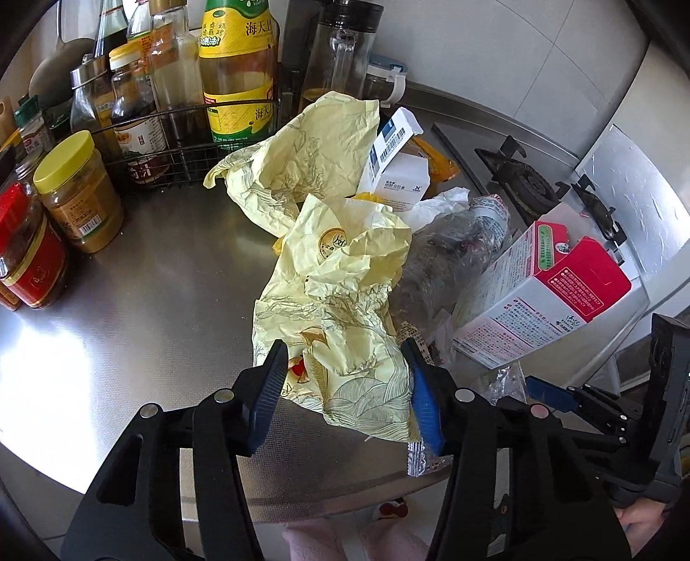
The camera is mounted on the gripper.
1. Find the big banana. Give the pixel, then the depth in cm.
This image doesn't seem to have a big banana in it.
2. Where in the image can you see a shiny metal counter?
(142, 311)
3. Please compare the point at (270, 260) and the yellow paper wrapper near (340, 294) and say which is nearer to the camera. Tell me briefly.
The yellow paper wrapper near (340, 294) is the nearer one.
